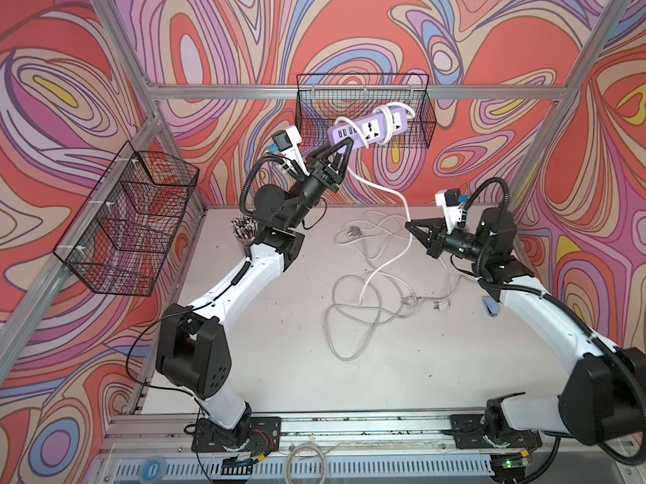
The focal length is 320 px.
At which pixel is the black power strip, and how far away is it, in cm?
(375, 283), 101.2 cm
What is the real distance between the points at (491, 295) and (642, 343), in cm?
39.5
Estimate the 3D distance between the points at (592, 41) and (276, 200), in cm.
90.6
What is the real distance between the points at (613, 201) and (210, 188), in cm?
122.8
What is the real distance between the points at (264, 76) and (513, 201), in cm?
99.0
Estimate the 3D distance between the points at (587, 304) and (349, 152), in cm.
77.0
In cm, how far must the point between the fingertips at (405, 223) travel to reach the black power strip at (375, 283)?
31.3
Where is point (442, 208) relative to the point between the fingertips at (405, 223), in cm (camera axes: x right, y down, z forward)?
6.0, -2.9, -8.6
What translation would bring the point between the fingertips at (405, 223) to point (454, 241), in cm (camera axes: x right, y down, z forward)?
9.0, 4.1, -7.4
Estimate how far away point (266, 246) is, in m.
0.59
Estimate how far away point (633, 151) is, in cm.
72.1
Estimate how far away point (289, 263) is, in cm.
62.8
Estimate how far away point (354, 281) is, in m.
1.01
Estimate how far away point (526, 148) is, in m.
1.08
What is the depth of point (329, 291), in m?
0.99
